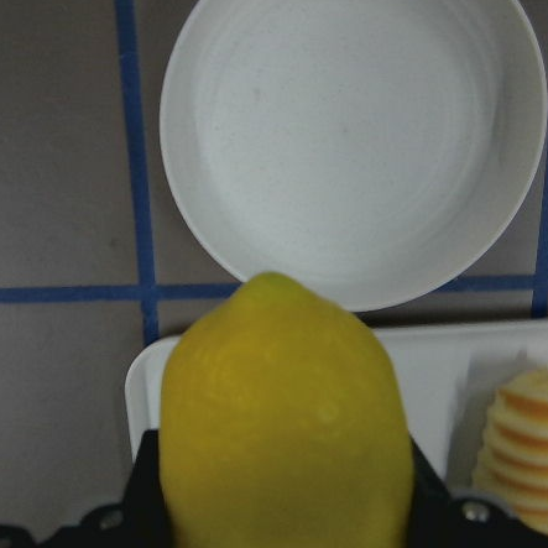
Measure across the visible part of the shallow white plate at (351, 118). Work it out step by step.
True span ≈ 19.7 cm
Edge pixels: (161, 132), (543, 132)
Apparent span = 543 - 161 = 382 px
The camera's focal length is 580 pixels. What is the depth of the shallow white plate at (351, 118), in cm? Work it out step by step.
Depth = focal length × true span / apparent span = 580 × 19.7 / 382 = 29.9 cm
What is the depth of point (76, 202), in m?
0.328
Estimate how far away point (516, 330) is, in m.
0.349
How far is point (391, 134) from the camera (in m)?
0.316
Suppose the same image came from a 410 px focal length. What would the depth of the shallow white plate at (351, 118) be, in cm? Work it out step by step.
Depth = focal length × true span / apparent span = 410 × 19.7 / 382 = 21.1 cm
